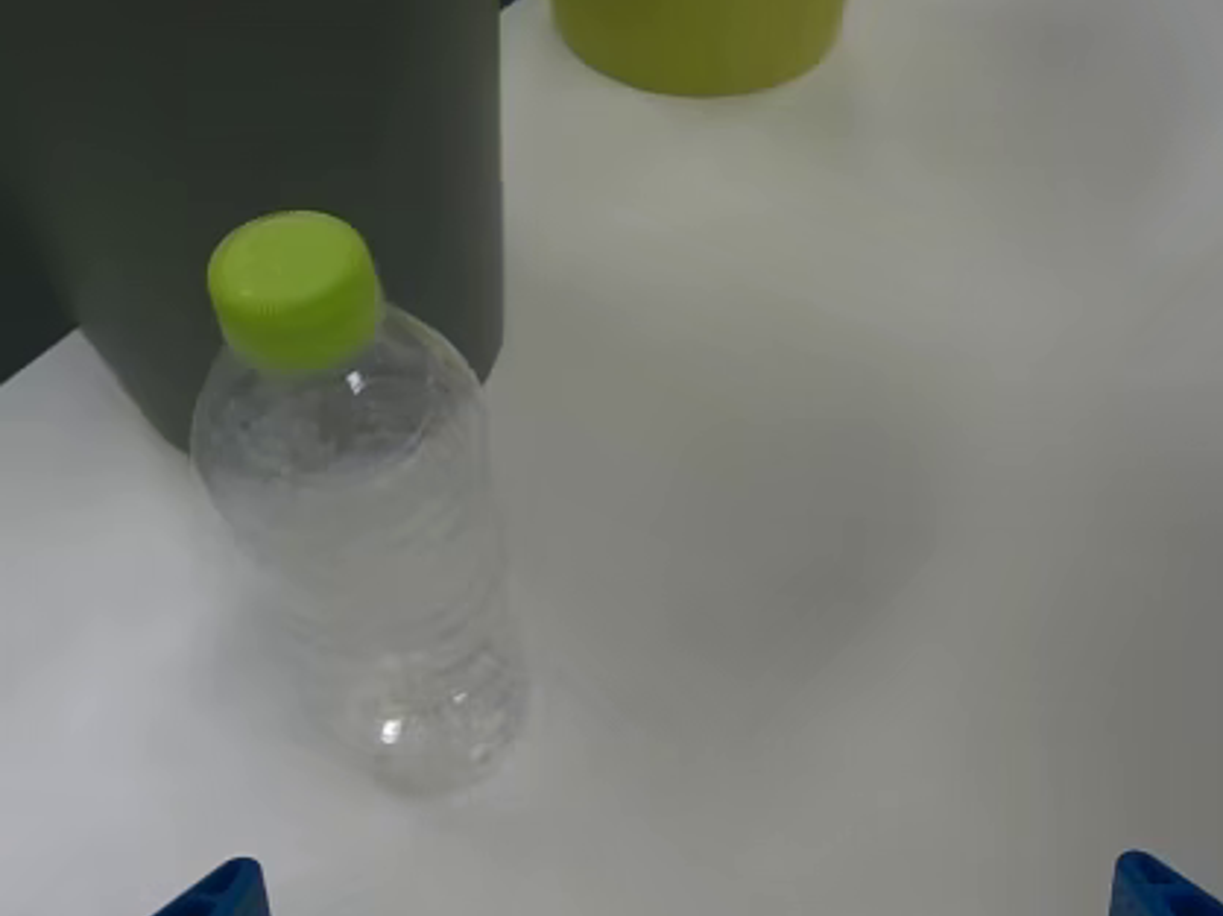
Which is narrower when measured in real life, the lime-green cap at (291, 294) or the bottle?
the lime-green cap
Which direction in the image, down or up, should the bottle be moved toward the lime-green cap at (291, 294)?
up
